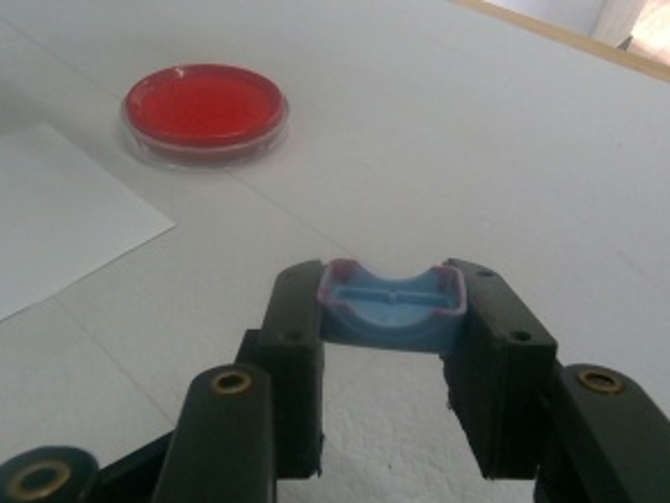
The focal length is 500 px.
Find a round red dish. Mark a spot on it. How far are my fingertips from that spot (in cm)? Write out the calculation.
Where the fingertips would meet: at (379, 302), depth ≈ 11.2 cm
Round red dish: at (204, 108), depth ≈ 24.2 cm
Ahead = object depth - fingertip depth = 24.2 - 11.2 = 13.0 cm
Right of the fingertips ≈ -7.5 cm
Down from the fingertips ≈ -8.7 cm
Distance = √(ahead² + right² + down²) = √(13.0² + (-7.5)² + (-8.7)²) = 17.3 cm
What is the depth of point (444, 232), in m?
0.213
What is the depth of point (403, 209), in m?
0.222
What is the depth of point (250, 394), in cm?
5.9
